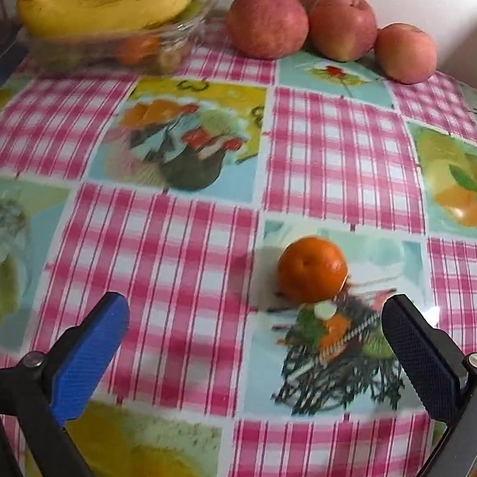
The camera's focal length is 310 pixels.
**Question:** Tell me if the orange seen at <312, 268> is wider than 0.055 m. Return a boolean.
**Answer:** false

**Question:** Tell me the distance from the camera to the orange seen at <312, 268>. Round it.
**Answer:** About 0.15 m.

